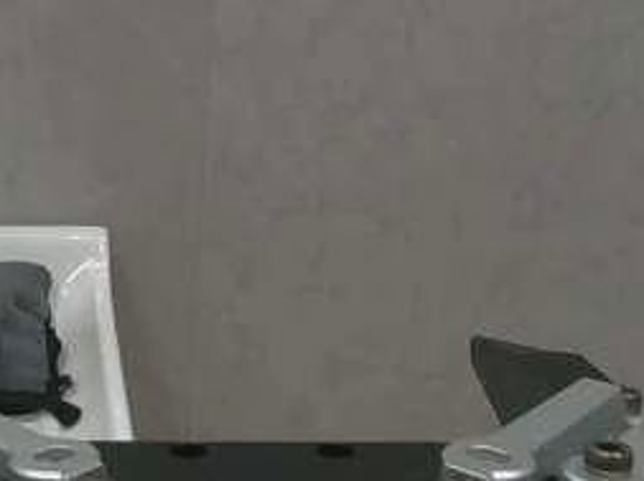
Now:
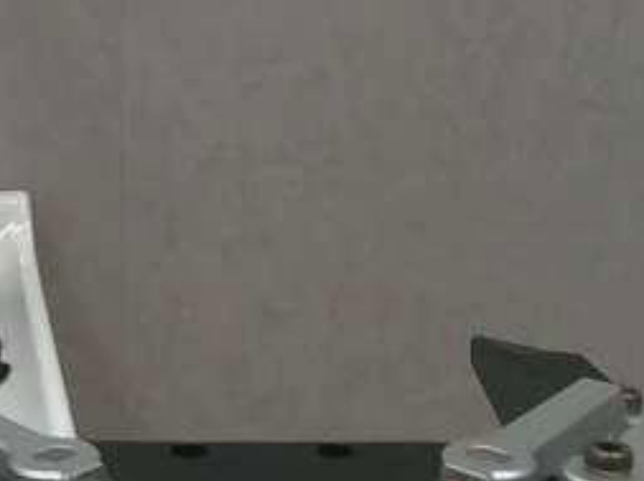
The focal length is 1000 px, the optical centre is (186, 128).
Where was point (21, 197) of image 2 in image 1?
[100, 234]
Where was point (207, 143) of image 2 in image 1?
[286, 191]
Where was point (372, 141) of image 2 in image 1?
[452, 198]
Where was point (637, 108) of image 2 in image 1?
out of view
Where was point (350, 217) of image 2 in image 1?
[423, 272]
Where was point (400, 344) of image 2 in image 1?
[465, 401]
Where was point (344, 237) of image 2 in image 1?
[417, 292]
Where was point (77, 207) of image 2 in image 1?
[154, 244]
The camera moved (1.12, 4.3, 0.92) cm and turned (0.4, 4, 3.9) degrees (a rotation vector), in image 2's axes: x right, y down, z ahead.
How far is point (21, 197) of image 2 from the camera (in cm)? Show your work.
Same point in image 1: (100, 234)
Lens distortion: small
Without the rotation = (100, 234) rotated by (-0.4, -4, -3.9) degrees = (37, 250)
Parallax in y = 250 - 197 = 53 px
Pixels from centre = 250 - 128 = 122 px
Depth = (focal length · move down - pixels from centre · move ahead) / parallax = (1000 · 4.3 - 122 · 0.92) / 53 = (4300 - 112.24) / 53 = 4187.76 / 53 = 79.0 cm
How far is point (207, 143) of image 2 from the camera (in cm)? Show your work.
Same point in image 1: (286, 191)
Lens distortion: small
Without the rotation = (286, 191) rotated by (-0.4, -4, -3.9) degrees = (220, 193)
Parallax in y = 193 - 143 = 50 px
Pixels from centre = 193 - 128 = 65 px
Depth = (focal length · move down - pixels from centre · move ahead) / parallax = (1000 · 4.3 - 65 · 0.92) / 50 = (4300 - 59.8) / 50 = 4240.2 / 50 = 84.8 cm
